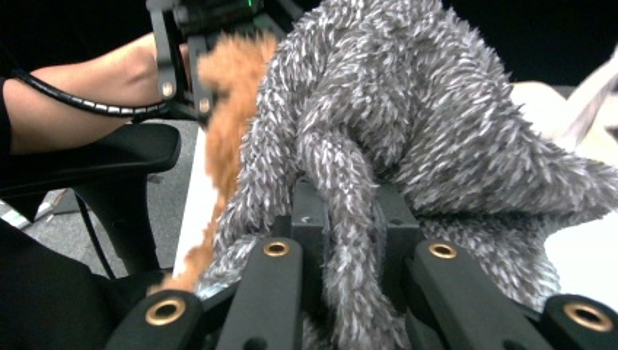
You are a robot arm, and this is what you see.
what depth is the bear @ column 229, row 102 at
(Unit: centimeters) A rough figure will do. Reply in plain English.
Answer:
In camera coordinates, the bear @ column 229, row 102 has a depth of 14 centimeters.
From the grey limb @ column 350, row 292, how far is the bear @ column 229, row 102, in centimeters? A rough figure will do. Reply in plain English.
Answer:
As the crow flies, the grey limb @ column 350, row 292 to the bear @ column 229, row 102 is 10 centimeters.
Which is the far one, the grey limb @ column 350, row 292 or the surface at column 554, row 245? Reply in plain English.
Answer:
Of the grey limb @ column 350, row 292 and the surface at column 554, row 245, the camera is farther from the surface at column 554, row 245.
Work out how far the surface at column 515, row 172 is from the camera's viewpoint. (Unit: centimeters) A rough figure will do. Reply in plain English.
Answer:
The estimated depth of the surface at column 515, row 172 from the camera is 8 centimeters.
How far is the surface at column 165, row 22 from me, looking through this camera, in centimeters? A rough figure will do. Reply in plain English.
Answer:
Looking through the camera, the surface at column 165, row 22 is about 17 centimeters away.
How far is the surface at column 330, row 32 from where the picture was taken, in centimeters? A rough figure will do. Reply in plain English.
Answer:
The distance from the camera to the surface at column 330, row 32 is 10 centimeters.
